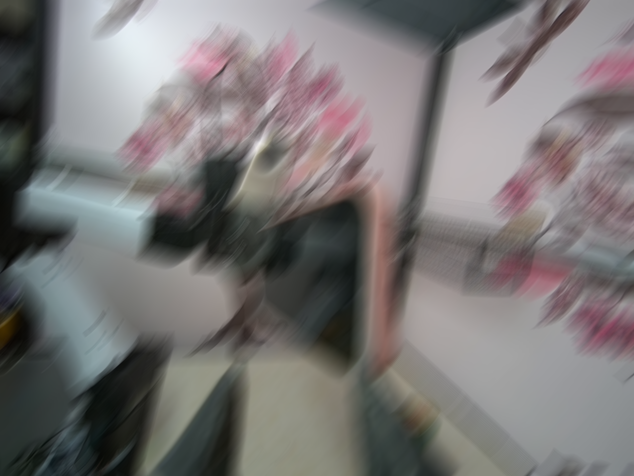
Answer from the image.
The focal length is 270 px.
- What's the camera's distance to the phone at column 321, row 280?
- about 13.5cm
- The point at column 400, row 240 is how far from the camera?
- about 94.2cm
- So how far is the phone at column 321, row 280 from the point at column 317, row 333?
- about 2.4cm
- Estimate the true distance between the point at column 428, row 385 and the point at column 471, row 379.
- about 11.3cm
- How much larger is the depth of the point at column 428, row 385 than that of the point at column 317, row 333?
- about 65.8cm
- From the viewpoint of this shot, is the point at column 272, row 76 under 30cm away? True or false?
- false
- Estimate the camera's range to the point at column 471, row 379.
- about 73.1cm
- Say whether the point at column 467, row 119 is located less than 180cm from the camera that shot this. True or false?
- true
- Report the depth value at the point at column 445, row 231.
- about 80.9cm
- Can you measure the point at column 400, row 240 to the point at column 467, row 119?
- about 38.8cm
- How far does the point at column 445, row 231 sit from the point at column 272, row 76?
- about 64.3cm
